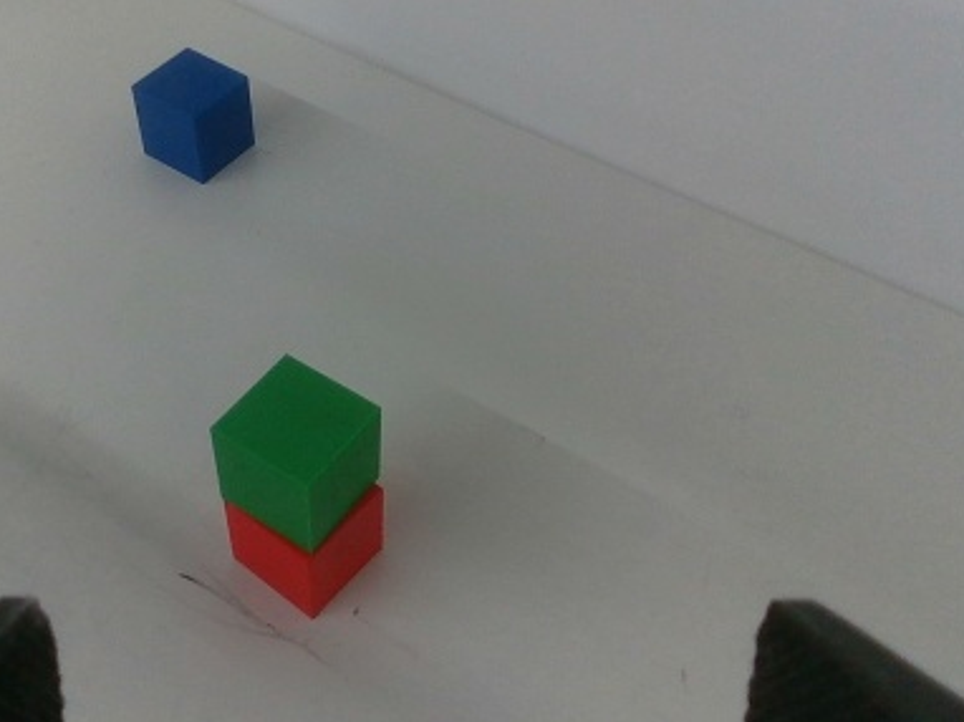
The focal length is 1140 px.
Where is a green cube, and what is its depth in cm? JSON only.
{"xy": [301, 430], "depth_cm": 45.1}
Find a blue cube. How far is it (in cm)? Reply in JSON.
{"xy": [193, 102], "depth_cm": 66.6}
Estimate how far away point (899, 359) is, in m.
0.609
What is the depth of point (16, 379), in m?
0.601
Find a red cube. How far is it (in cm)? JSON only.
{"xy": [306, 574], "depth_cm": 48.6}
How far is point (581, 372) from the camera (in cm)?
60.5
